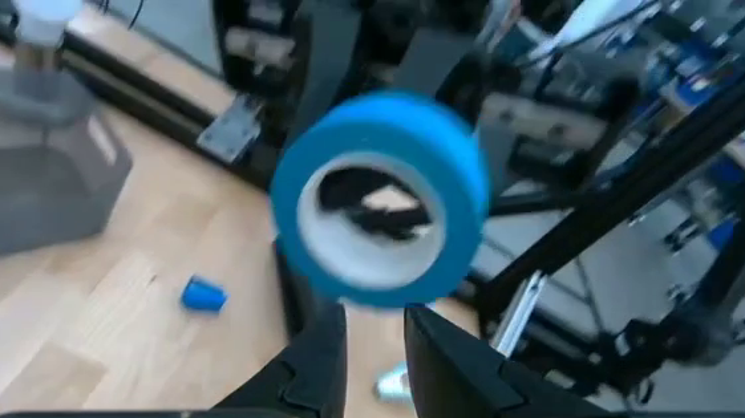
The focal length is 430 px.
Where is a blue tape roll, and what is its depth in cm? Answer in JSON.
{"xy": [392, 133], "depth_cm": 10.8}
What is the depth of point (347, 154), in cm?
11.5
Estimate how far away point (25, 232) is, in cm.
33.8
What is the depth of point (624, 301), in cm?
277.8
